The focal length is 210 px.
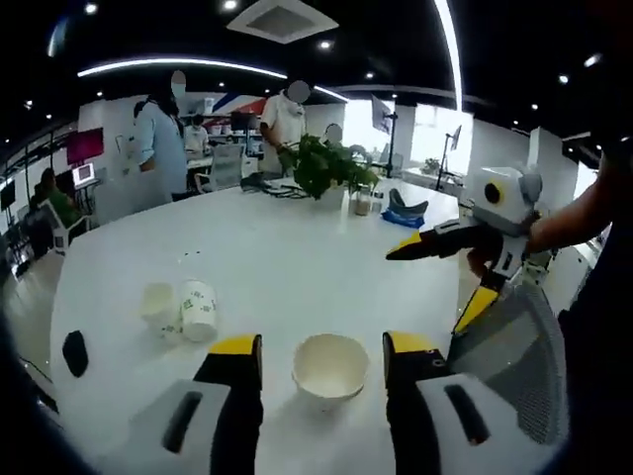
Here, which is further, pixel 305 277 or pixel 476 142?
pixel 476 142

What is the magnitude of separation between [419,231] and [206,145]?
164.59 inches

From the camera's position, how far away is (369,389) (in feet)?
0.740

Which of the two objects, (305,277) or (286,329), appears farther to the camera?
(305,277)

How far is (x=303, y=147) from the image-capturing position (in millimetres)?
766

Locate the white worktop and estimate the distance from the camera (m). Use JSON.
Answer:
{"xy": [288, 247], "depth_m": 0.563}

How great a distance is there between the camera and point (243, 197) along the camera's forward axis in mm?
972

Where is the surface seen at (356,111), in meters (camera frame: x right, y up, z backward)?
(1.027, 3.638, -5.204)

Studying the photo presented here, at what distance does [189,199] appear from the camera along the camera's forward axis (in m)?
0.913

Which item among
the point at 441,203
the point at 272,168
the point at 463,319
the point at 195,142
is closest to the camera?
the point at 463,319

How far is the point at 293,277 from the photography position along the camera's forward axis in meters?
0.446

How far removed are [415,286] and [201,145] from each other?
13.559 ft

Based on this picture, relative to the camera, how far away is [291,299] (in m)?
0.384

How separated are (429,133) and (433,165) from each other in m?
1.614

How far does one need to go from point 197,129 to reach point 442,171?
4265mm

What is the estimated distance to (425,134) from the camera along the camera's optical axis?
4.543 m

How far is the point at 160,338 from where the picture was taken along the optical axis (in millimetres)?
226

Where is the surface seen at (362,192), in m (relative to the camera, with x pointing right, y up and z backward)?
(0.170, 0.185, -0.836)
